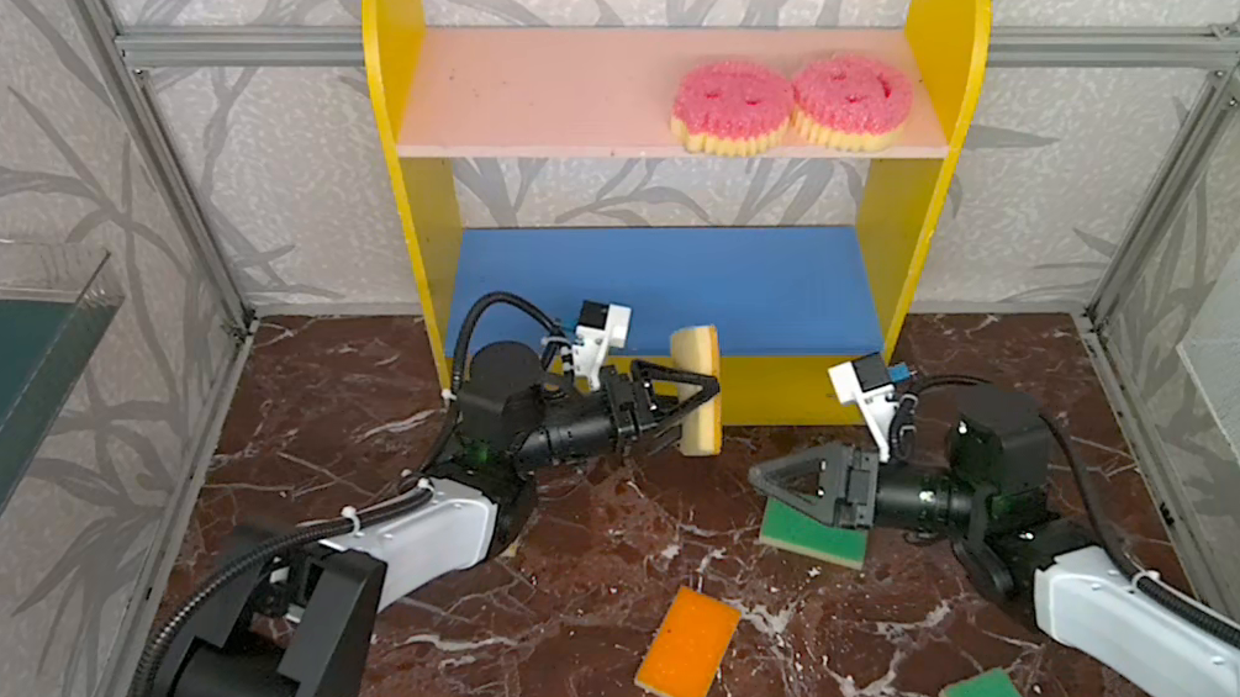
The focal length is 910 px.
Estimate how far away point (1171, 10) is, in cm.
95.8
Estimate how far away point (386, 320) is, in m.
1.23
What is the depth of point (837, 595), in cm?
97.2
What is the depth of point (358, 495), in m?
1.05
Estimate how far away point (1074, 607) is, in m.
0.60
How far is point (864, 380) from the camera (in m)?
0.76
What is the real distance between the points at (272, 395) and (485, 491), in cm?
56.1
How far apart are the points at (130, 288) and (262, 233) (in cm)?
19.2
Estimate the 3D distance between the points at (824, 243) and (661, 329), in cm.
38.5
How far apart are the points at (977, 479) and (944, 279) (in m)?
0.64
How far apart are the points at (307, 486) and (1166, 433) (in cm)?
106.6
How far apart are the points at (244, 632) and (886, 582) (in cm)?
68.1
